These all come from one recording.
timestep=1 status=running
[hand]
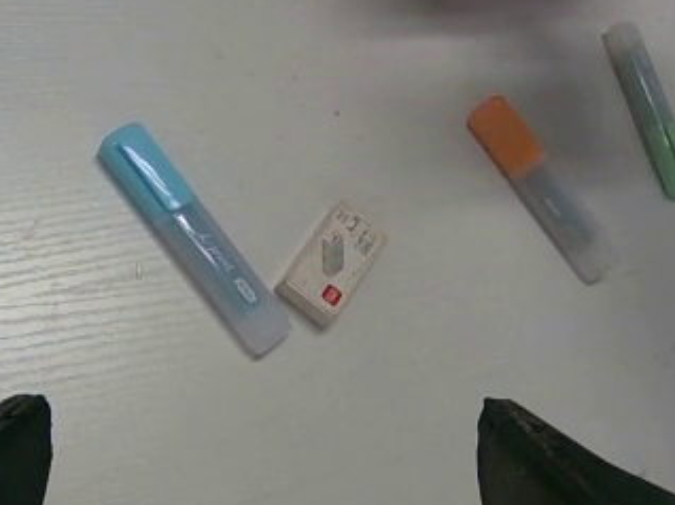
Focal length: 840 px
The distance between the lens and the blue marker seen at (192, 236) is 36.7 centimetres.
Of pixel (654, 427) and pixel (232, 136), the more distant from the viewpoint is pixel (654, 427).
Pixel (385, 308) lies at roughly 41.8 centimetres from the camera.
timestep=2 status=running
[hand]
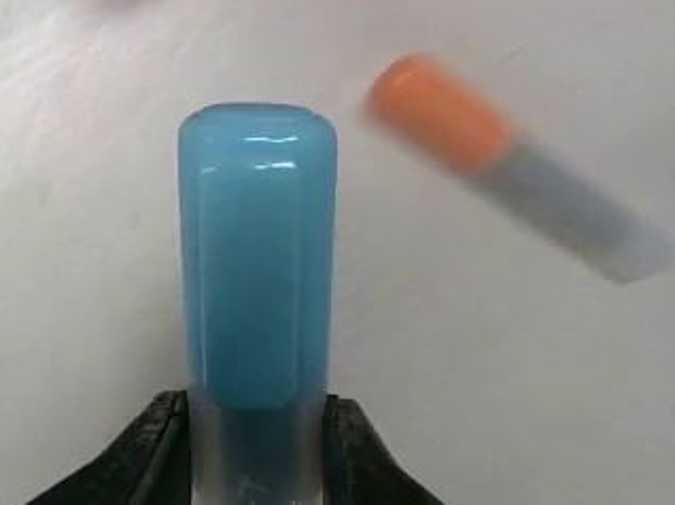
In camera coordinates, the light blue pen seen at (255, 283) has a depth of 12.4 centimetres.
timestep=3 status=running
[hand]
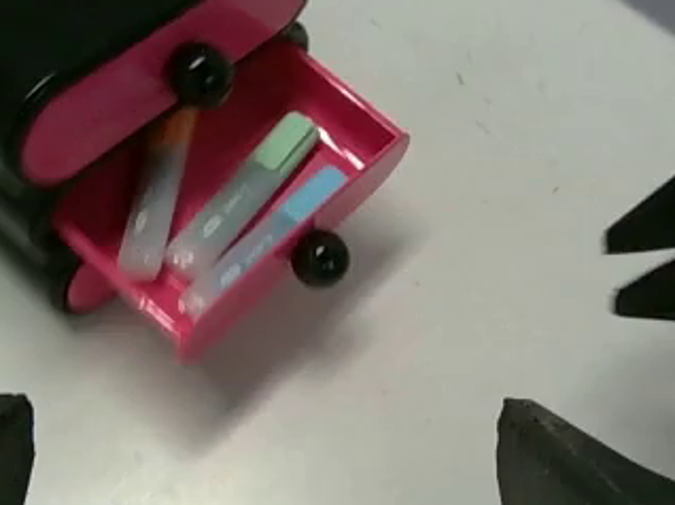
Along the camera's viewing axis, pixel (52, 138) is 35.2 centimetres out.
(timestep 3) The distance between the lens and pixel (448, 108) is 60.5 centimetres.
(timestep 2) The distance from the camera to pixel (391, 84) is 27.4 centimetres.
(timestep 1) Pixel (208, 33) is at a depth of 42.0 centimetres.
